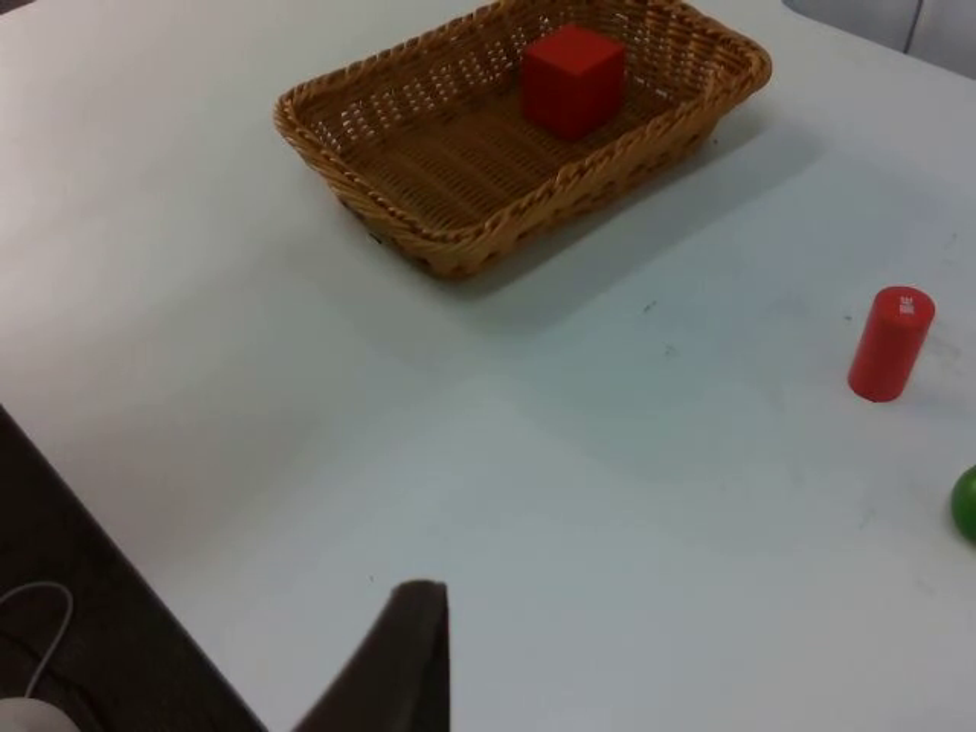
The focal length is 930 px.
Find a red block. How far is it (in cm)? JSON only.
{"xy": [571, 67], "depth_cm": 59.3}
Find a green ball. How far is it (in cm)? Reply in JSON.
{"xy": [964, 494], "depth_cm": 42.2}
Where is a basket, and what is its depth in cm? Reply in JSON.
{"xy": [418, 136], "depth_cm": 64.0}
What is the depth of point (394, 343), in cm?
53.0
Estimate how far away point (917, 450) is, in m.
0.47
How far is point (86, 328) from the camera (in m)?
0.55
